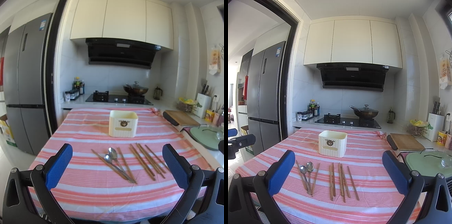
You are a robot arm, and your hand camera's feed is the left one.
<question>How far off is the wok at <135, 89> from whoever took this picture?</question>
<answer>The wok at <135, 89> lies at roughly 45.4in from the camera.</answer>
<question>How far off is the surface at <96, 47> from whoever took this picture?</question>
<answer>The surface at <96, 47> lies at roughly 45.2in from the camera.</answer>
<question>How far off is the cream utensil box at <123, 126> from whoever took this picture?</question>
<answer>The cream utensil box at <123, 126> lies at roughly 23.0in from the camera.</answer>
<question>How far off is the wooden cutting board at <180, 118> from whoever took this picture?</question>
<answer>The wooden cutting board at <180, 118> lies at roughly 29.1in from the camera.</answer>
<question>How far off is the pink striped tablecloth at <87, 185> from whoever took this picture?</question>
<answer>The pink striped tablecloth at <87, 185> lies at roughly 11.6in from the camera.</answer>
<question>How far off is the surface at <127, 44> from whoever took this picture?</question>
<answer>The surface at <127, 44> lies at roughly 41.7in from the camera.</answer>
